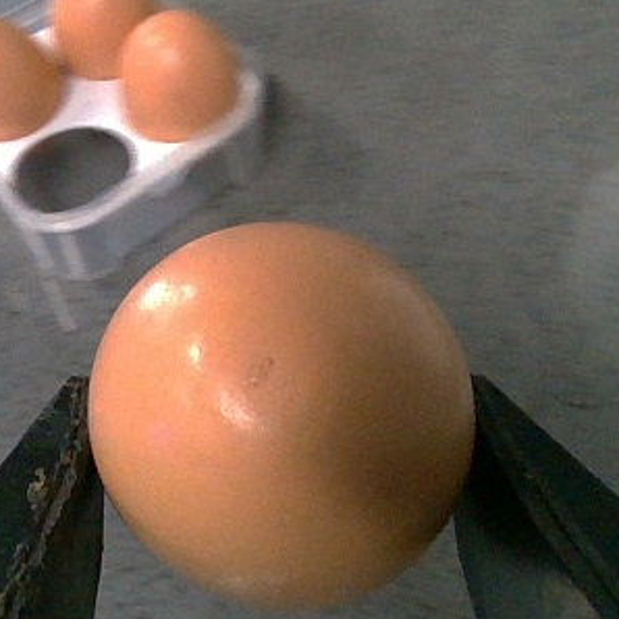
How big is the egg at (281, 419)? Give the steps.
True span ≈ 3.9 cm
Edge pixels: (281, 223), (281, 607)
Apparent span = 607 - 223 = 384 px
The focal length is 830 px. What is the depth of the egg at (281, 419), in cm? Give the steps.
Distance = focal length × true span / apparent span = 830 × 3.9 / 384 = 8.4 cm
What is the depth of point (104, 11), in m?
0.293
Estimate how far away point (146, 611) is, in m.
0.217
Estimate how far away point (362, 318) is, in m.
0.081
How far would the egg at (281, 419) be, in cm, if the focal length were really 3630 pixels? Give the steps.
Distance = focal length × true span / apparent span = 3630 × 3.9 / 384 = 36.9 cm
